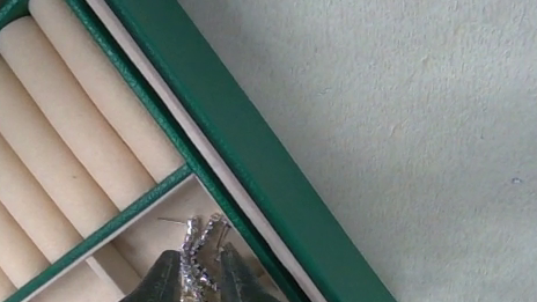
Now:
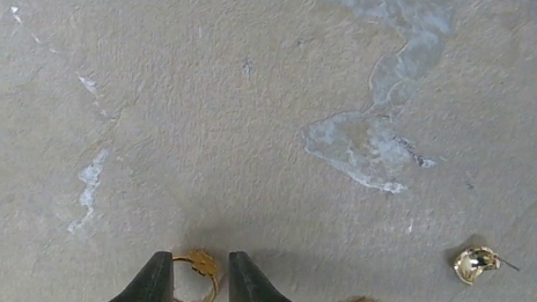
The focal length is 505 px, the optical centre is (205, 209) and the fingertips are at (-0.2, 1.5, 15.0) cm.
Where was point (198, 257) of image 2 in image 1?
out of view
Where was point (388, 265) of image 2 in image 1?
out of view
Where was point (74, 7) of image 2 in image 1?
out of view
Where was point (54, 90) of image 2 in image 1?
out of view
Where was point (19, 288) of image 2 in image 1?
[522, 265]
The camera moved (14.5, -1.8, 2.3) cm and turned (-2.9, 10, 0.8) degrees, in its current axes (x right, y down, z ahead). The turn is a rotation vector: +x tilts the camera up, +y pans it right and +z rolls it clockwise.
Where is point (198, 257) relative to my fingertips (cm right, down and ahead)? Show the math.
Same point in image 1: out of view, so can't triangulate
Estimated depth ≈ 15.9 cm
Right of the camera = (x - centre x) · depth / focal length = (198 - 205) · 15.9 / 505 = -0.2 cm
Down from the camera = (y - centre y) · depth / focal length = (257 - 209) · 15.9 / 505 = 1.5 cm
Offset = (right, down, depth) - fingertips = (-0.2, 1.5, 15.9) - (-0.2, 1.5, 15.0) = (0.0, 0.0, 0.9) cm
Between the fingers? maybe
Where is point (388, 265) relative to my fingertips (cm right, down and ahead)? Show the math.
Same point in image 1: out of view, so can't triangulate
Estimated depth ≈ 15.5 cm
Right of the camera = (x - centre x) · depth / focal length = (388 - 205) · 15.5 / 505 = 5.6 cm
Down from the camera = (y - centre y) · depth / focal length = (265 - 209) · 15.5 / 505 = 1.7 cm
Offset = (right, down, depth) - fingertips = (5.6, 1.7, 15.5) - (-0.2, 1.5, 15.0) = (5.8, 0.2, 0.5) cm
Between the fingers? no
